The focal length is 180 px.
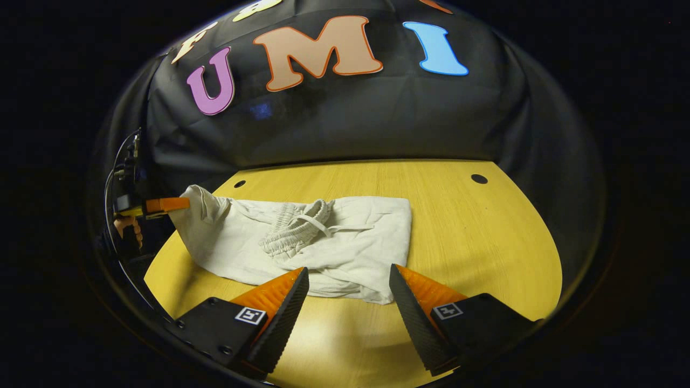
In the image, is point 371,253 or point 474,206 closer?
point 371,253

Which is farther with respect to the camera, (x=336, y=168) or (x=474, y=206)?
(x=336, y=168)

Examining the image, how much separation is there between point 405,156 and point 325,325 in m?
0.580

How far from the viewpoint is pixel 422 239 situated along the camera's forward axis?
288mm

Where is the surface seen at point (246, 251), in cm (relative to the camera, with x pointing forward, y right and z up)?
(32.1, -22.0, -13.3)

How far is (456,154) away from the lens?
500mm

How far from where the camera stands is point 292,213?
13.74 inches

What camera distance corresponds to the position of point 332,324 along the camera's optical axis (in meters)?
0.181

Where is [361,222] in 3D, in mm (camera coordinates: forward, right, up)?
(310, 28, -49)

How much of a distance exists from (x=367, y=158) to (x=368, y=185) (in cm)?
17.4

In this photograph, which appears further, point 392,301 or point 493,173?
point 493,173

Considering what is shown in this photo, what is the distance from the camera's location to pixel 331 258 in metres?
0.230

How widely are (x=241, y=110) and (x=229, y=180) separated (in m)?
0.441

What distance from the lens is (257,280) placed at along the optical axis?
246 millimetres

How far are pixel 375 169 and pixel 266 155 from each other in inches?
17.70

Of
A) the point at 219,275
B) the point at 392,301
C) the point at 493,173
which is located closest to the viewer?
the point at 392,301

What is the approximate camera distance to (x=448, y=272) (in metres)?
0.217

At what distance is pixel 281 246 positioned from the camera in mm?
283

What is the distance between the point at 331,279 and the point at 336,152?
1.611 feet

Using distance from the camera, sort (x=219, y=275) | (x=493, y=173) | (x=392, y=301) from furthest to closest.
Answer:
(x=493, y=173)
(x=219, y=275)
(x=392, y=301)

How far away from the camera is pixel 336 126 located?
525mm

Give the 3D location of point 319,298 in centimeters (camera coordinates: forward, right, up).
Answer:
(22.1, -4.0, -17.4)

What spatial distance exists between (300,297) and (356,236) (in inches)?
7.57
